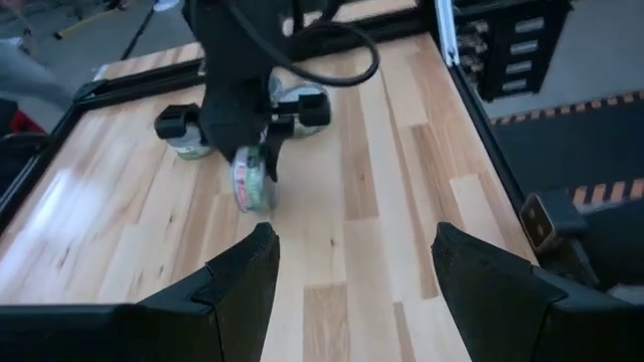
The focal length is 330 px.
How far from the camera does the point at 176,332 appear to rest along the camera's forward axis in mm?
47

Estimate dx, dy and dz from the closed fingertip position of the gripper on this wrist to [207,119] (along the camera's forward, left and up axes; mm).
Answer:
(188, 117, 78)

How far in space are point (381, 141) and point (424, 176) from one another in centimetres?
8.5

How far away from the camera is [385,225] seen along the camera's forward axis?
0.375 meters

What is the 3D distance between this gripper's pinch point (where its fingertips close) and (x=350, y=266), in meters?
0.254

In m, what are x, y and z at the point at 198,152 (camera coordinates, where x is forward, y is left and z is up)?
(0.507, 0.197, 0.049)

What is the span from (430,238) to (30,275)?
0.531 m

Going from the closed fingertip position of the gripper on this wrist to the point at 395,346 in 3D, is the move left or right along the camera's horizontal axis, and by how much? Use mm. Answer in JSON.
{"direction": "right", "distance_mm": 55}

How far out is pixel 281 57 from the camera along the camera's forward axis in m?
0.247

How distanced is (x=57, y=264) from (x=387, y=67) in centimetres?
58.2

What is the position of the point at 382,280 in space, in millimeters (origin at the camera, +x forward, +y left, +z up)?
(336, -60, -99)

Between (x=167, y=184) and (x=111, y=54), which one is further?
(x=111, y=54)

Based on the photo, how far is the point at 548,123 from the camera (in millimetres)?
1500

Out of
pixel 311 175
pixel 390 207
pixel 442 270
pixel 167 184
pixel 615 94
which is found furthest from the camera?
pixel 615 94

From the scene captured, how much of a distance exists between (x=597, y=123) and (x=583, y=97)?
21.7 cm

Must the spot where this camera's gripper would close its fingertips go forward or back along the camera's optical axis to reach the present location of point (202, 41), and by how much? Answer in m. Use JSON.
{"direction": "forward", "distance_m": 0.126}

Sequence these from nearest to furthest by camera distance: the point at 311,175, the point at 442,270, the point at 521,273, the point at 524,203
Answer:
the point at 521,273
the point at 442,270
the point at 524,203
the point at 311,175

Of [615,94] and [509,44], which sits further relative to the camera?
[615,94]

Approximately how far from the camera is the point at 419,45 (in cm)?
58.2

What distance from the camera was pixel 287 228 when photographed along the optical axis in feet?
1.317

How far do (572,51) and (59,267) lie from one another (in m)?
2.388

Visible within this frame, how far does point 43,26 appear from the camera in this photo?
4.085m

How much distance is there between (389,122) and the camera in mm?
478

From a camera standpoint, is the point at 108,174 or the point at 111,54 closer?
the point at 108,174

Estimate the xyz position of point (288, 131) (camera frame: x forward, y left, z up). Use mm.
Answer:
(357, 40, 58)

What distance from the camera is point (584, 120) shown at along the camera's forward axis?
146.8 cm

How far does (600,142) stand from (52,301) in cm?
183.0
